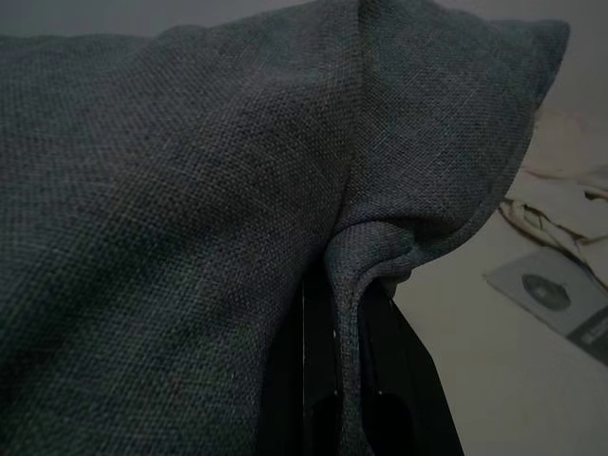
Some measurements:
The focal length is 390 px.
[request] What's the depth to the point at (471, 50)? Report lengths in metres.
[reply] Somewhere near 0.097m.
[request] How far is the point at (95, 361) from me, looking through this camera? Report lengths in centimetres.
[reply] Around 5.8cm.
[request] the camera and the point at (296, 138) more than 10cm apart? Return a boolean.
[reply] false
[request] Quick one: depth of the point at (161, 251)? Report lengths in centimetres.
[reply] Approximately 6.0cm.
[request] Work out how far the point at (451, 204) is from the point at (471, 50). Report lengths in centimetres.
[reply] That's roughly 4.1cm.
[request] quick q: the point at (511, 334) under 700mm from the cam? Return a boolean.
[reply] true
